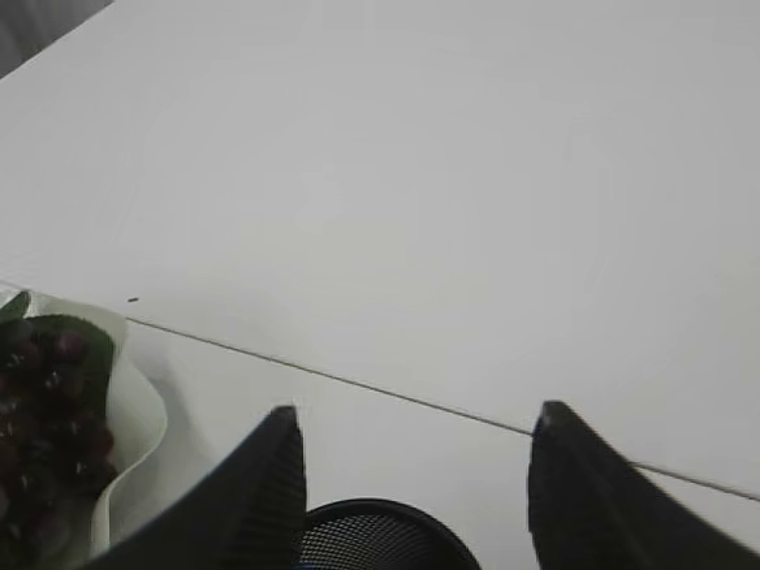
<question>Homework: given the wrist camera view, must the robot's hand move up or down to point directly at the holder @ [391, 565]?</question>
<answer>down</answer>
<question>How much left-right adjustment before the fingers are lined up with the holder @ [391, 565], in metres?</question>
<answer>left by 0.006</answer>
<question>How far is the holder @ [391, 565] from where the picture was taken, in metres?</question>
<answer>0.204</answer>
